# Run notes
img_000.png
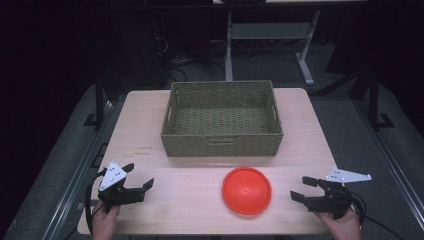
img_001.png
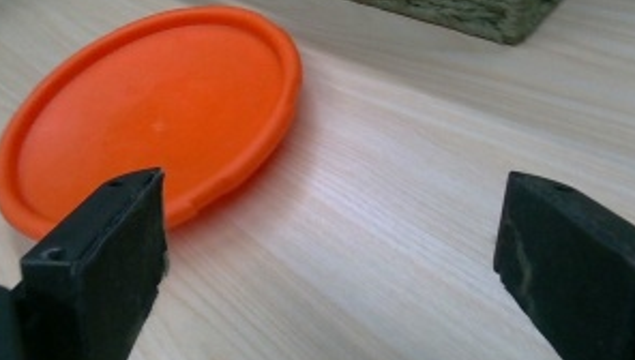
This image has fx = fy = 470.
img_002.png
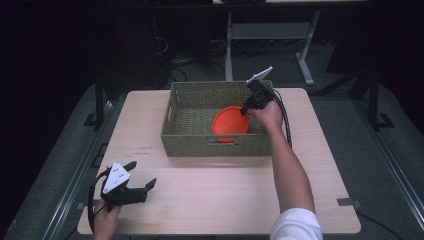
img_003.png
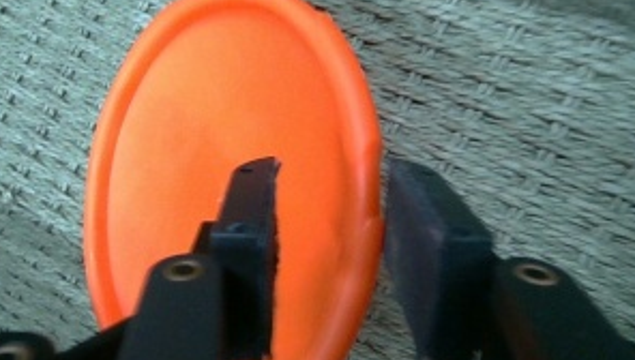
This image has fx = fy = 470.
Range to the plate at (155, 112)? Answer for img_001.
22.1 cm

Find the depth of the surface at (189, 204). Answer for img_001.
16.7 cm

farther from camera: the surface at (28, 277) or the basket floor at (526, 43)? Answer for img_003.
the surface at (28, 277)

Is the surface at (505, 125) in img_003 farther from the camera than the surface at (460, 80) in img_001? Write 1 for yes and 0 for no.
0

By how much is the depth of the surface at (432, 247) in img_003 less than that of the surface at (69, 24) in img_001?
24.5 cm

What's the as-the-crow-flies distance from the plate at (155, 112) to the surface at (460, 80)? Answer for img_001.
14.2 cm

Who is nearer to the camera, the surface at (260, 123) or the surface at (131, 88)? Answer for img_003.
the surface at (260, 123)

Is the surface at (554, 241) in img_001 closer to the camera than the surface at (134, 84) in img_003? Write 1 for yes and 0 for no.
1

